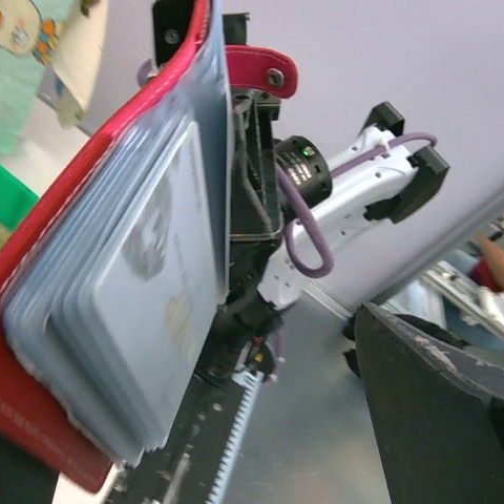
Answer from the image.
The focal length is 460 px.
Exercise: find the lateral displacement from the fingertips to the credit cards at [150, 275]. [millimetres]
14mm to the left
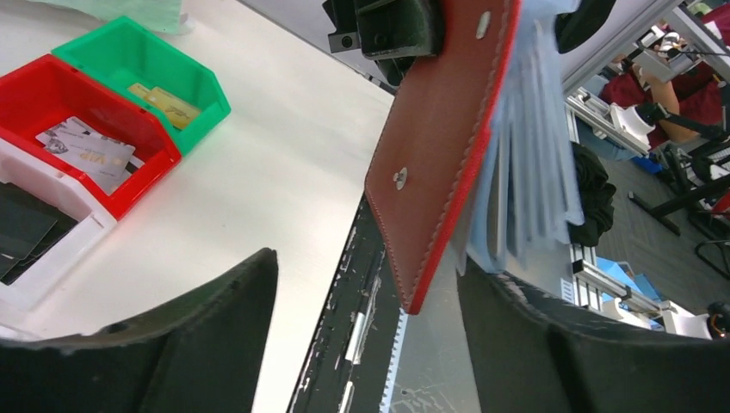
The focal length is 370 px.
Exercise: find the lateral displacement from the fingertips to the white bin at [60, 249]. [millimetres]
315mm to the left
